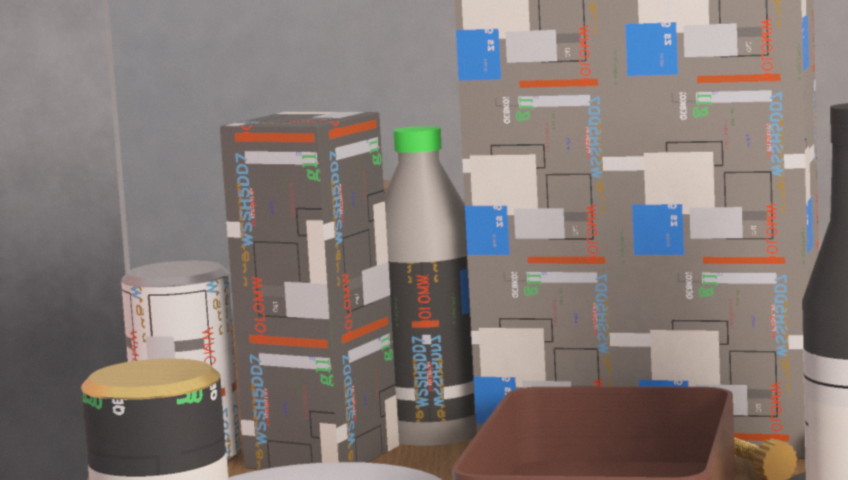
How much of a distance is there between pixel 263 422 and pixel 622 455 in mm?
219

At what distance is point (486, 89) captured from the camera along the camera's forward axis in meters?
1.18

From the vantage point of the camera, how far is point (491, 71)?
117.9cm

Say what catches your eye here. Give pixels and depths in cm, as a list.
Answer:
- bottle [429,295]: 122.2 cm
- box [310,287]: 116.2 cm

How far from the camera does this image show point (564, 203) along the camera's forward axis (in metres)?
1.18

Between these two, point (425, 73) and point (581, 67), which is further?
point (425, 73)

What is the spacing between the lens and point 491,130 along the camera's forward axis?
118.5cm

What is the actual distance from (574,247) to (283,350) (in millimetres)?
186

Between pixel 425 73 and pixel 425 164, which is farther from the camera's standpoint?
pixel 425 73

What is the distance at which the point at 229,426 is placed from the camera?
121.7cm

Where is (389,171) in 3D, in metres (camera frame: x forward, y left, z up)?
(3.883, 0.068, 0.136)

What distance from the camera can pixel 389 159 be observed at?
12.726 ft

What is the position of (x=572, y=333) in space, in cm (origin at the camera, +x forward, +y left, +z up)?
(119.2, -9.0, -5.7)

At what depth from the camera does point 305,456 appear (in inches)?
46.66

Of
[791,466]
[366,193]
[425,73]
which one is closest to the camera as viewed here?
[791,466]

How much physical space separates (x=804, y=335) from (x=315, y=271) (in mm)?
331

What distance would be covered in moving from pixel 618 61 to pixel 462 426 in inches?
10.08

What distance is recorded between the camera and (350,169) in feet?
3.86
